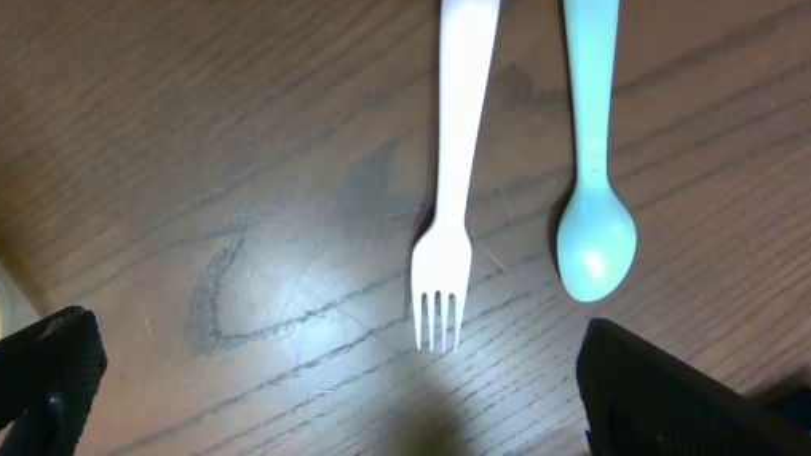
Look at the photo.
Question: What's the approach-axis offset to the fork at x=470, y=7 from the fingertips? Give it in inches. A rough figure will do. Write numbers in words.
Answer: Five inches.

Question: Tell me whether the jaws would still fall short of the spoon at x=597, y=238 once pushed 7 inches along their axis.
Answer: No.

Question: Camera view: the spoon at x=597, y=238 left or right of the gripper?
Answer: Right.

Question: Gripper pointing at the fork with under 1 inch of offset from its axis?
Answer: No.

